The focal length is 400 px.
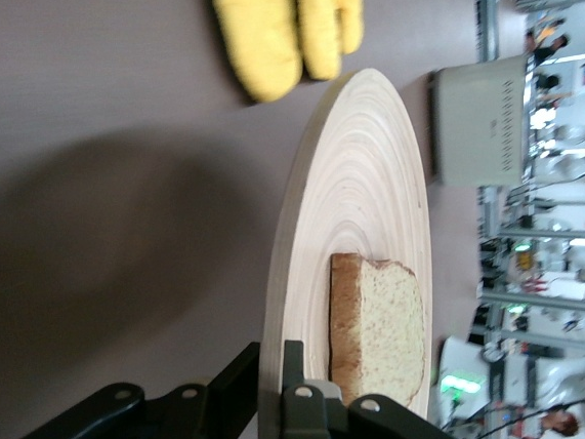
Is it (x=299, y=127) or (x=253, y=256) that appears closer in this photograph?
(x=253, y=256)

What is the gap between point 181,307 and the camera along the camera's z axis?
271 mm

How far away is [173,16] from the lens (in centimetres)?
26.1

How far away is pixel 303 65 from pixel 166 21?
171 mm

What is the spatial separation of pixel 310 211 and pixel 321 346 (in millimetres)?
74

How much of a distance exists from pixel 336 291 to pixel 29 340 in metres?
0.158

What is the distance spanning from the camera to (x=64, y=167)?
0.668 ft

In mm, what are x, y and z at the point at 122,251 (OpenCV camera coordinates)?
(-100, 19, 233)

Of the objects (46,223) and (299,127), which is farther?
(299,127)

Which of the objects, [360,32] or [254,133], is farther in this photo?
[360,32]

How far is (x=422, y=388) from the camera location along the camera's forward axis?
295mm

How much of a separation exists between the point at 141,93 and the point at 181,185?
0.062 meters

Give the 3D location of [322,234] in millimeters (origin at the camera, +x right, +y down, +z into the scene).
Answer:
(16, 8, 219)

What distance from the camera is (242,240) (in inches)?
12.73

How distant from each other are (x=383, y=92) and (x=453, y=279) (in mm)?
933

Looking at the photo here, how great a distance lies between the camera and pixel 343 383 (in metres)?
0.218

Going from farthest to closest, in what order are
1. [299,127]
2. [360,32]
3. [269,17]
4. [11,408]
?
[360,32] → [299,127] → [269,17] → [11,408]

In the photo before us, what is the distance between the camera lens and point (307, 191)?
15.8 cm

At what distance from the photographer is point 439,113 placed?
2.724 ft

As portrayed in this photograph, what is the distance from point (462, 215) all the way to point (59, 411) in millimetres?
1136

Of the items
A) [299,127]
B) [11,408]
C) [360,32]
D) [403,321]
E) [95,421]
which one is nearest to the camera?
[95,421]

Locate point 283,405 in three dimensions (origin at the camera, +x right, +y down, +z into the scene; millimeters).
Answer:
(-3, 53, 112)

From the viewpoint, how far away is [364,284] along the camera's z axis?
22.9 centimetres
